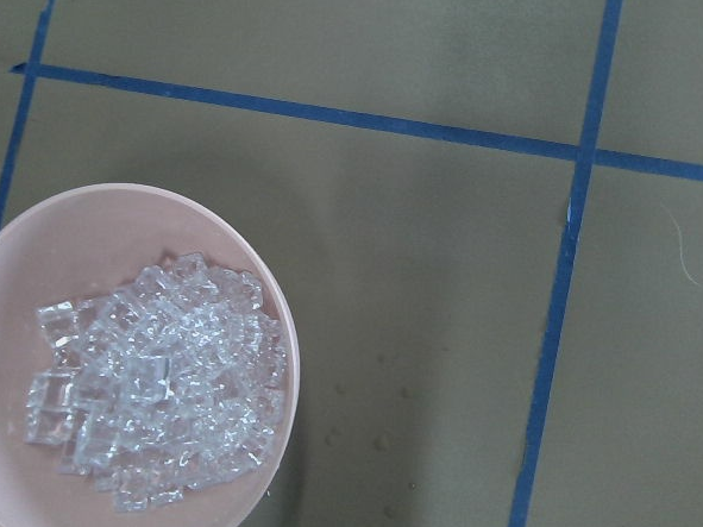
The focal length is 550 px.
1. Please estimate how far the surface at 579,432 lies from the surface at 277,432. I need it in mm. Say it as you would aloud.
one hundred eighty-four millimetres
2. the depth at the surface at 700,426 (mm)? Say it as you would aloud.
three hundred twenty-nine millimetres
3. Tell me the distance between the surface at 68,407 and the surface at 469,192. I need it in mm. Say it as you would aloud.
two hundred eighty-eight millimetres
4. I need to know: is the surface at 469,192 over 500 millimetres from the camera? (Y/N)
N
5. What's the 3D distance the surface at 119,264 to the surface at 700,426 (mm)? Say it as you would aloud.
three hundred seventy-seven millimetres
6. what depth is the surface at 68,407 at
I need it in mm. Say it as you would aloud.
three hundred forty-six millimetres
7. How far away does the surface at 119,264 sit from the point where this was shot (mm)? Say it as you would aloud.
three hundred sixty-five millimetres
8. If I'm looking through this camera, how far away is the surface at 277,432 (mm)? Say it as you would aloud.
three hundred twenty-two millimetres
